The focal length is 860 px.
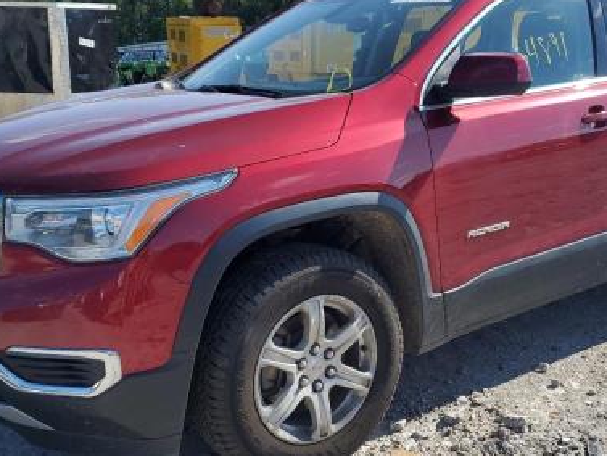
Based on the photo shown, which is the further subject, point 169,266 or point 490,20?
point 490,20

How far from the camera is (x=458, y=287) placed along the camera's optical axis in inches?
134

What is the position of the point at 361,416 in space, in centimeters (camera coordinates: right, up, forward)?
(22, -71, 324)

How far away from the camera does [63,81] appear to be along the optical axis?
1589cm

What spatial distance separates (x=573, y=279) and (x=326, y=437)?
4.80 feet

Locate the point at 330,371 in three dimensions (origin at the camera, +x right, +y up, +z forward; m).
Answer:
(0.10, -0.53, 3.14)

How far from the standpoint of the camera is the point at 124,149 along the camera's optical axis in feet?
9.24

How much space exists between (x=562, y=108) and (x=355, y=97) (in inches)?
42.4

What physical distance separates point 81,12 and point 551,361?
1364 cm

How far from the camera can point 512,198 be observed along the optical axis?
351cm

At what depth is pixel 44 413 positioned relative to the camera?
279 centimetres

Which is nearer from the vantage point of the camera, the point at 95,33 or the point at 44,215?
the point at 44,215

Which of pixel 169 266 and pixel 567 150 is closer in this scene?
pixel 169 266

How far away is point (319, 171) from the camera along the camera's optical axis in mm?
2973

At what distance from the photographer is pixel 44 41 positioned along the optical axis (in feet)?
51.4

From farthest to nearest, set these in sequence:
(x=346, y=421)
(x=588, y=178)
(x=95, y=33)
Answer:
(x=95, y=33) > (x=588, y=178) > (x=346, y=421)

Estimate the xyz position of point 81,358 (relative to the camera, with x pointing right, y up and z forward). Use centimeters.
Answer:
(-69, -41, 271)

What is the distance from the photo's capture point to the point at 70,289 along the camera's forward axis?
8.73 ft

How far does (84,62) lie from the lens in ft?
53.1

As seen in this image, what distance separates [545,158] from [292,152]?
126 centimetres

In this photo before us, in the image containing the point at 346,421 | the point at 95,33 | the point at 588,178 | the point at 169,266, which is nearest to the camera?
the point at 169,266

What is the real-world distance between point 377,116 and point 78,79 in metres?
13.9

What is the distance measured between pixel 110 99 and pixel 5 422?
1544 millimetres
